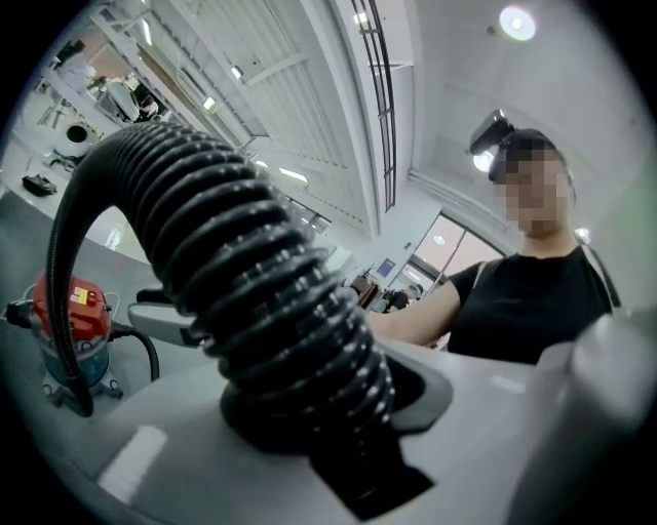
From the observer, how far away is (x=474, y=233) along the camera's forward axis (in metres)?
3.451

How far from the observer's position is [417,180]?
13.055 ft

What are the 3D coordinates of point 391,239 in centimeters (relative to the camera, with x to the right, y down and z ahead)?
(157.0, -60.9, 402.3)

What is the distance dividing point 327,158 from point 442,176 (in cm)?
332.6

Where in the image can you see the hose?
(256,288)

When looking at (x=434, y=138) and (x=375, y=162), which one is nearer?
(x=375, y=162)

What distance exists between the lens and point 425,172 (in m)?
3.736

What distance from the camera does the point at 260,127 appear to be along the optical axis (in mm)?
1122

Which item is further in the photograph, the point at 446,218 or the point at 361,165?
the point at 446,218

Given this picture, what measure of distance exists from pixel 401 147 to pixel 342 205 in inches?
85.39

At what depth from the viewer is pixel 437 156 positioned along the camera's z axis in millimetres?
3168

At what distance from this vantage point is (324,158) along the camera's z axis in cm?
279.0

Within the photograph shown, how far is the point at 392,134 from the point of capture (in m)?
2.323

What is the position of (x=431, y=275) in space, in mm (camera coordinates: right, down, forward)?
(2531, 349, 3608)

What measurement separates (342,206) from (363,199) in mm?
1707

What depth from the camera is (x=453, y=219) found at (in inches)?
146.25

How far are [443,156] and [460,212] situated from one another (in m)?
1.582

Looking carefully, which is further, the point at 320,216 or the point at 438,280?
the point at 320,216
